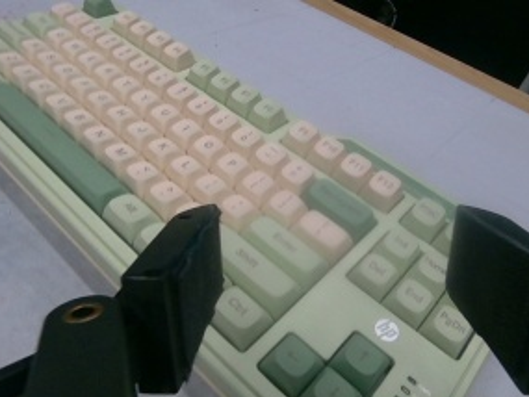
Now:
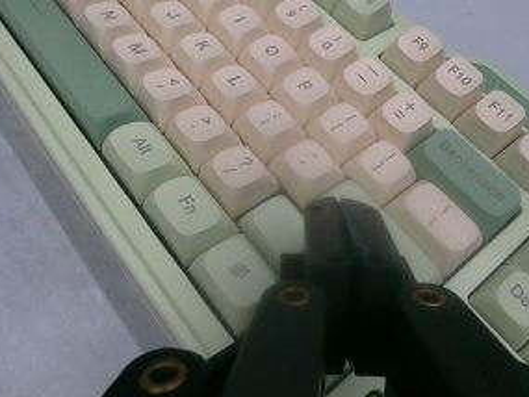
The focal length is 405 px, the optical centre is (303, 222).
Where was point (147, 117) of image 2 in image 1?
[130, 192]
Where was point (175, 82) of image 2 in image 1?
[147, 169]
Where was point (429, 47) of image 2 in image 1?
[309, 132]
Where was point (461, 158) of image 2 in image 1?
[333, 194]
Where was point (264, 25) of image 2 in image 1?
[202, 130]
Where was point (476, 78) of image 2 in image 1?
[339, 147]
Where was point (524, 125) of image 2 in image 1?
[374, 171]
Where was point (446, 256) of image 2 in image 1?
[329, 252]
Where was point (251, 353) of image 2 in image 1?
on the gripper
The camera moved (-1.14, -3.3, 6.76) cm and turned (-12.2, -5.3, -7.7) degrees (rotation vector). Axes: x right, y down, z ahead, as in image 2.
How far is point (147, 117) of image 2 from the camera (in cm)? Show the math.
Same point in image 1: (130, 192)
Lens distortion: small
With the camera's turn undone = (130, 192) rotated by (12.2, 5.3, 7.7) degrees = (178, 84)
Disparity in y = 84 - 117 = -33 px
Pixels from centre = 84 - 222 = -138 px
Depth = (focal length * move down - pixels from centre * move ahead) / disparity = (405 * (-3.3) - (-138) * 6.76) / (-33) = (-1336.5 - (-932.88)) / (-33) = -403.62 / (-33) = 12.2 cm
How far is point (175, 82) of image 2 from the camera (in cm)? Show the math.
Same point in image 1: (147, 169)
Lens distortion: small
With the camera's turn undone = (147, 169) rotated by (12.2, 5.3, 7.7) degrees = (196, 62)
Disparity in x = 196 - 175 = 21 px
Pixels from centre = 196 - 303 = -107 px
Depth = (focal length * move right - pixels from centre * move ahead) / disparity = (405 * (-1.14) - (-107) * 6.76) / 21 = (-461.7 - (-723.32)) / 21 = 261.62 / 21 = 12.5 cm
